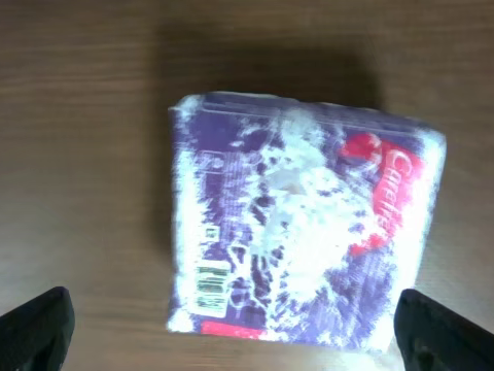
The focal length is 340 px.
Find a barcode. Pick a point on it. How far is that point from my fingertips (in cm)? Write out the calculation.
Where the fingertips would meet: pixel (229, 307), depth ≈ 9.5 cm
Barcode: pixel (211, 300), depth ≈ 16.3 cm
Forward = object depth − fingertip depth = 16.3 − 9.5 = 6.8 cm
Right of the fingertips ≈ -0.9 cm
Down from the fingertips ≈ 2.2 cm
Distance = √(forward² + right² + down²) = √(6.8² + (-0.9)² + 2.2²) = 7.2 cm
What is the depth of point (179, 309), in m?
0.17
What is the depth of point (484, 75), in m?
0.19
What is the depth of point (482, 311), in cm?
22.0
